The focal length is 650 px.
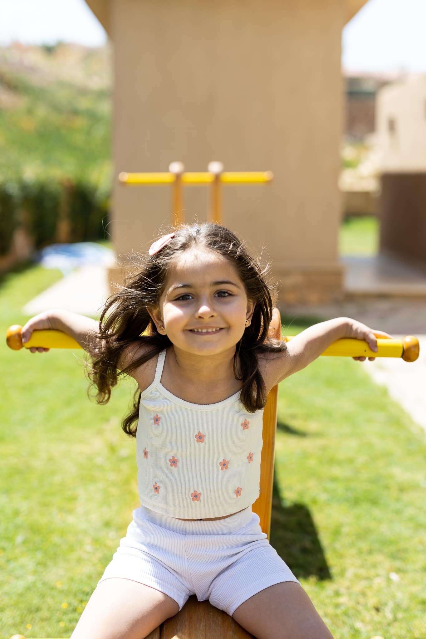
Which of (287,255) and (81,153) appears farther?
(81,153)

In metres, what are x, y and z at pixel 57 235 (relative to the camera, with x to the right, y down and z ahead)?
(-3.13, -1.70, 13.14)

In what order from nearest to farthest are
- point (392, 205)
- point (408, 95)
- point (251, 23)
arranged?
point (251, 23)
point (408, 95)
point (392, 205)

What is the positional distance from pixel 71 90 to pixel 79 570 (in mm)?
34699

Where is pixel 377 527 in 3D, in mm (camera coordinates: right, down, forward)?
(723, 914, 2863)

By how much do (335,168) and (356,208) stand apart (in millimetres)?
13864

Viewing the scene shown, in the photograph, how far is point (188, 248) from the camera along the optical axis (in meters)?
1.60

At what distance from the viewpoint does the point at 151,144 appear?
714 centimetres

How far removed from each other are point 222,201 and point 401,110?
12.0 feet

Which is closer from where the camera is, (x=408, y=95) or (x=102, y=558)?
(x=102, y=558)

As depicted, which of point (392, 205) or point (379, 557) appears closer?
point (379, 557)

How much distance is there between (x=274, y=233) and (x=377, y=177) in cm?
1534

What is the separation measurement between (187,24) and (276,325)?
6.04 meters

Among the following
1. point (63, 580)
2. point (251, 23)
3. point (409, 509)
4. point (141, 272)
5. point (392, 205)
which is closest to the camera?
point (141, 272)

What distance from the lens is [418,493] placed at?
3.18m

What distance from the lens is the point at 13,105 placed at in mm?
27547

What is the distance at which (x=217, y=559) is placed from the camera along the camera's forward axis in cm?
155

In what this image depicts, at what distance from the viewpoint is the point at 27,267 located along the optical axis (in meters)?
10.3

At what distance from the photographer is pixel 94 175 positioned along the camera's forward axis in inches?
632

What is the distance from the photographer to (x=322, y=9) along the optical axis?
6906 millimetres

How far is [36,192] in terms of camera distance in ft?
38.6

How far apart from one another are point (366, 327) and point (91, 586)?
1.46 metres

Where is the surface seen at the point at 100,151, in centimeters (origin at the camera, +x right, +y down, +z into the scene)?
(-392, -584, 2267)
